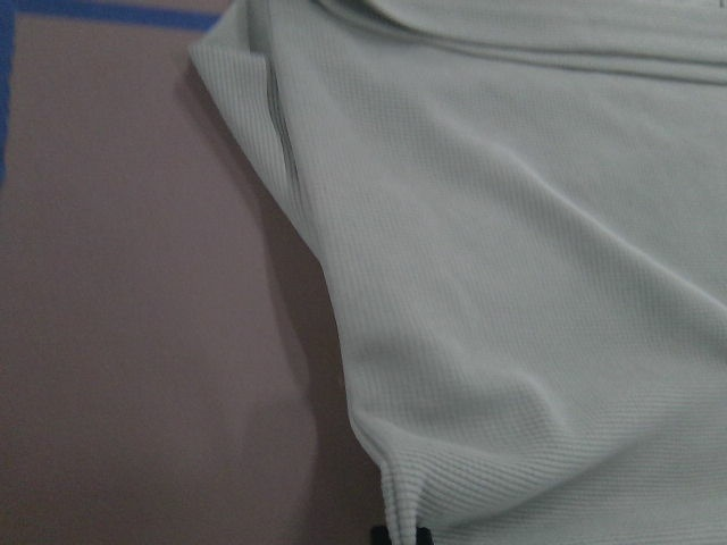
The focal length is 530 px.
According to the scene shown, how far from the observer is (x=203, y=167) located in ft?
0.751

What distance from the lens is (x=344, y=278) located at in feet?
0.659

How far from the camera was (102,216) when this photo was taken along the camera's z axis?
0.212 meters

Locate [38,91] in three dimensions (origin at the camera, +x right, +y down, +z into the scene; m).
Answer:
(-0.139, -0.079, 0.224)

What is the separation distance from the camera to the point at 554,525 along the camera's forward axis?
192 mm

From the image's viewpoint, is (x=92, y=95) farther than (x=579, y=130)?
No

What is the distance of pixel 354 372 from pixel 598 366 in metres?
0.112

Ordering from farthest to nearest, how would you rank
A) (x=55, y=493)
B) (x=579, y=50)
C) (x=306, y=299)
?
(x=579, y=50)
(x=306, y=299)
(x=55, y=493)

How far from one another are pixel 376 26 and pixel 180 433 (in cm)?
22.0

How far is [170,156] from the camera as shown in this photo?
227 millimetres

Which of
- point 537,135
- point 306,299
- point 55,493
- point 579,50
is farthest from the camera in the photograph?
point 579,50

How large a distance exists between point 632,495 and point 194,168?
0.733 ft

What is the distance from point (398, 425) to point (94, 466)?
105 mm

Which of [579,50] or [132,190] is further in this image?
[579,50]

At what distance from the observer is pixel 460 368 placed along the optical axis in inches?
7.52

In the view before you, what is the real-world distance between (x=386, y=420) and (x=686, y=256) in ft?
0.621

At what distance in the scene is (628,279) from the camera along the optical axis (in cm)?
24.7

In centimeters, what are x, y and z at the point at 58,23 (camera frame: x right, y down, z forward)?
(-13.8, -11.4, 23.8)

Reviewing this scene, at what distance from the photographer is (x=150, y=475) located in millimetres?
184

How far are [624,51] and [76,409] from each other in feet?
1.119

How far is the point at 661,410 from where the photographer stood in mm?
219

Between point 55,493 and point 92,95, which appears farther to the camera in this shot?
point 92,95

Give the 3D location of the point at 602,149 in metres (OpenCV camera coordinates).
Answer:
(0.128, -0.068, 0.283)
